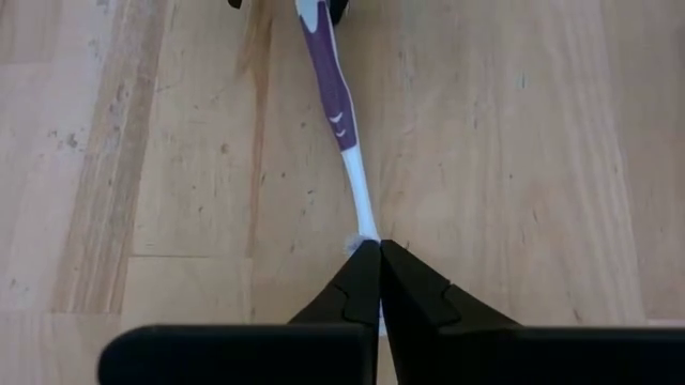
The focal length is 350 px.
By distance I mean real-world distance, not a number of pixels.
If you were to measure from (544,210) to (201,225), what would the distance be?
0.418ft

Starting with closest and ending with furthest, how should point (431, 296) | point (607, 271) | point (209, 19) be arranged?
point (431, 296) → point (607, 271) → point (209, 19)

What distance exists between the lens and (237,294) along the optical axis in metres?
0.123

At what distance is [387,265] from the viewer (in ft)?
0.279

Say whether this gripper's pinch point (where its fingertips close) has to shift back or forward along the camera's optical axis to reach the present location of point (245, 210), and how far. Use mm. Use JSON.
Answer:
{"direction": "forward", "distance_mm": 21}

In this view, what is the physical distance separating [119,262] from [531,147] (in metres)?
0.161

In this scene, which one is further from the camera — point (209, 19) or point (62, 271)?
point (209, 19)

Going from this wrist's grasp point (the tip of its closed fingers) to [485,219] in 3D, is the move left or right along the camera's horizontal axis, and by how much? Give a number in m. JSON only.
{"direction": "right", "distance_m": 0.041}

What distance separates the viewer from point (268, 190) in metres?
0.131

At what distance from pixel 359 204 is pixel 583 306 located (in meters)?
0.086

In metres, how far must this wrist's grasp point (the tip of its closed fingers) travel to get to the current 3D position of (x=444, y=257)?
0.030

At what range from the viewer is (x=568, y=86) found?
0.136m

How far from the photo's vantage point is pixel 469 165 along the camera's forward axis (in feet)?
0.428

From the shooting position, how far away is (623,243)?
0.123m

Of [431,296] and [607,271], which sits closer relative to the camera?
[431,296]

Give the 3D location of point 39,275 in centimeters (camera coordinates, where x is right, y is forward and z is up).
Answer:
(-11.4, 12.7, -3.0)

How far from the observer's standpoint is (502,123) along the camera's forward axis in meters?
0.134

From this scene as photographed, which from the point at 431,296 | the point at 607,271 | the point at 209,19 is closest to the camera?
the point at 431,296

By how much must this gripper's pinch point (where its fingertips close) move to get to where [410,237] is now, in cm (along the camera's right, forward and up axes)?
(1.4, 1.7, 0.2)

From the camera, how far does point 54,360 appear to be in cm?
12.1

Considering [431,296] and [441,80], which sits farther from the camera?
[441,80]

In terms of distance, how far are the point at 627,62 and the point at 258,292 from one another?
0.170m

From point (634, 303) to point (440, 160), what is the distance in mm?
83

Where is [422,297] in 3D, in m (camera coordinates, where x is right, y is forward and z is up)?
(0.015, 0.067, -0.020)

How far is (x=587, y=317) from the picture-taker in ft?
0.388

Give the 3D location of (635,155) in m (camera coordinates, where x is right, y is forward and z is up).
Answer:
(0.110, 0.129, 0.014)

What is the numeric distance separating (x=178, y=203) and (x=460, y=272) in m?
0.108
